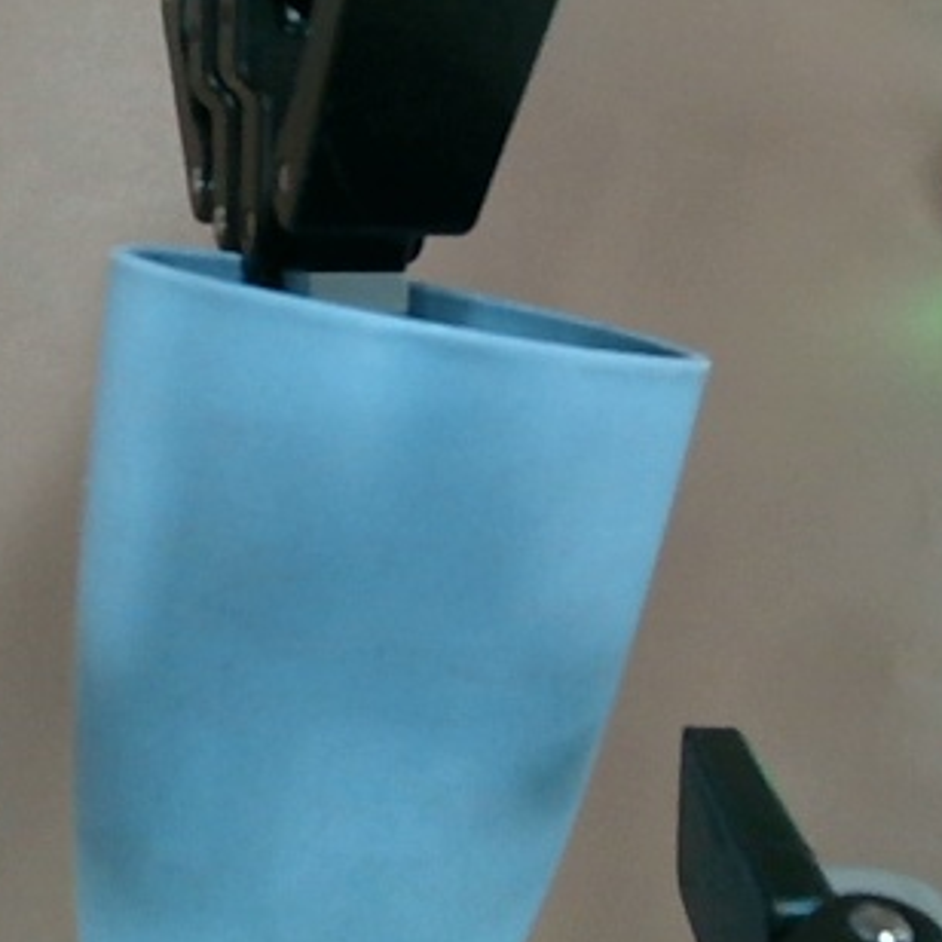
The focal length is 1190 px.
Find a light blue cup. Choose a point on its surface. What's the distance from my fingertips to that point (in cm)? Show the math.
Where the fingertips would meet: pixel (329, 797), depth ≈ 16.4 cm
Light blue cup: pixel (371, 533), depth ≈ 13.8 cm
Ahead = object depth - fingertip depth = 13.8 - 16.4 = -2.6 cm
Right of the fingertips ≈ 0.7 cm
Down from the fingertips ≈ -4.1 cm
Distance = sqrt(ahead^2 + right^2 + down^2) = sqrt((-2.6)^2 + 0.7^2 + (-4.1)^2) = 4.9 cm
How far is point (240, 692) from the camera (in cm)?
14.6
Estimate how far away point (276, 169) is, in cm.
17.3
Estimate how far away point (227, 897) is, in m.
0.152
